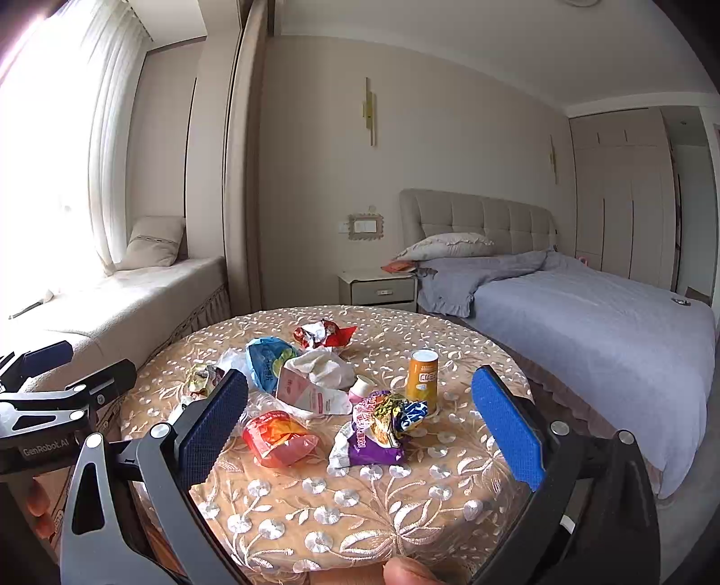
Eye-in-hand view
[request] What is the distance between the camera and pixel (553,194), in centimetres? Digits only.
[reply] 247.4
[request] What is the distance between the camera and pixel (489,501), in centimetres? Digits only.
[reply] 19.8
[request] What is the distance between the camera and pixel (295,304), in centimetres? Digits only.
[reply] 205.0
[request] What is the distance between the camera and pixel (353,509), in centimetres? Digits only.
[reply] 21.0
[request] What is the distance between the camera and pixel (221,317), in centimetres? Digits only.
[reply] 118.1
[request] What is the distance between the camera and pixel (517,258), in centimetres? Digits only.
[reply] 175.9
